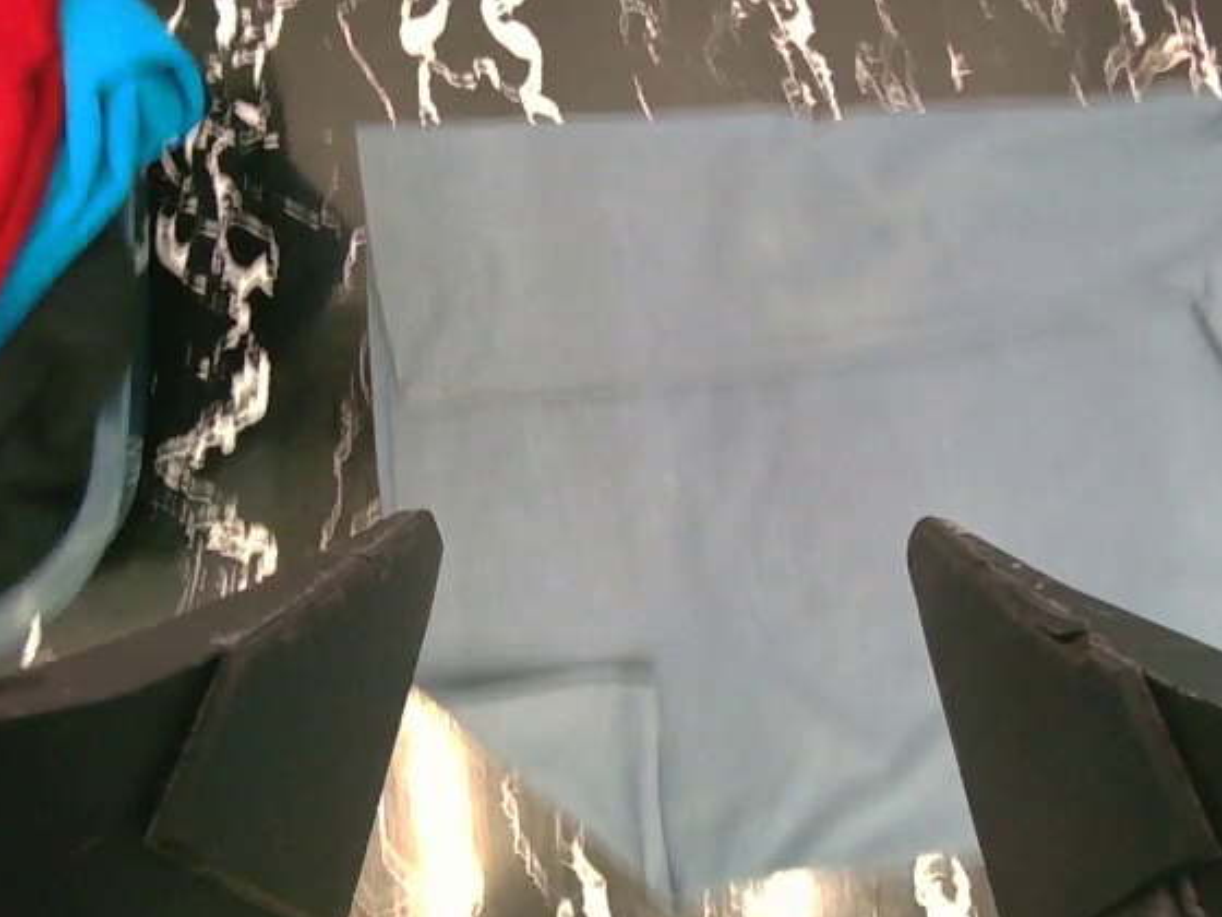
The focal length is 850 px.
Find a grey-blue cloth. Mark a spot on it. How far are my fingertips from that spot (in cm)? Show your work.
Where the fingertips would meet: pixel (673, 535), depth ≈ 14.9 cm
Grey-blue cloth: pixel (688, 356), depth ≈ 40.0 cm
Forward = object depth - fingertip depth = 40.0 - 14.9 = 25.1 cm
Right of the fingertips ≈ 0.4 cm
Down from the fingertips ≈ -5.1 cm
Total distance = √(forward² + right² + down²) = √(25.1² + 0.4² + (-5.1)²) = 25.6 cm
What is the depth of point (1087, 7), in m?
0.433
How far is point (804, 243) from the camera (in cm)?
40.9
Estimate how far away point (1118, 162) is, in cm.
42.6
